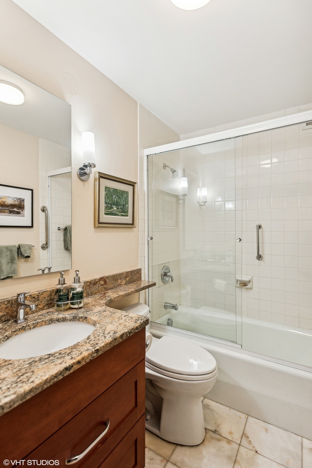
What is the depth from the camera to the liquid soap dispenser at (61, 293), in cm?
120.3
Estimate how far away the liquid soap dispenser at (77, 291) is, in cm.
124.0
